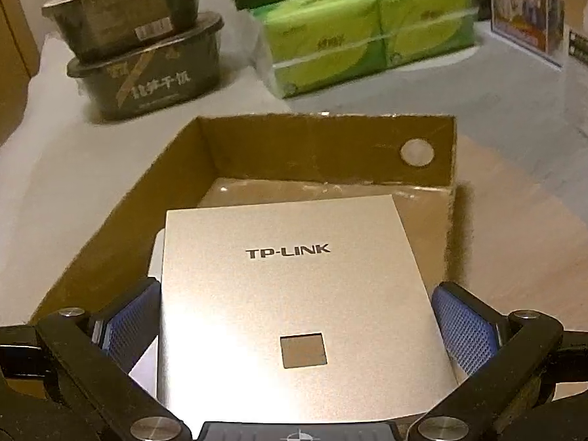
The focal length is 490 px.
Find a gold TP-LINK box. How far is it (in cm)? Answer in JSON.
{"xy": [294, 307], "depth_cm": 13.2}
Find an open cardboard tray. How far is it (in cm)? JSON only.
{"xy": [333, 143], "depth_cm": 38.1}
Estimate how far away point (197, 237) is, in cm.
15.1
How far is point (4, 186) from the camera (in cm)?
52.7
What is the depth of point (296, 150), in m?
0.40
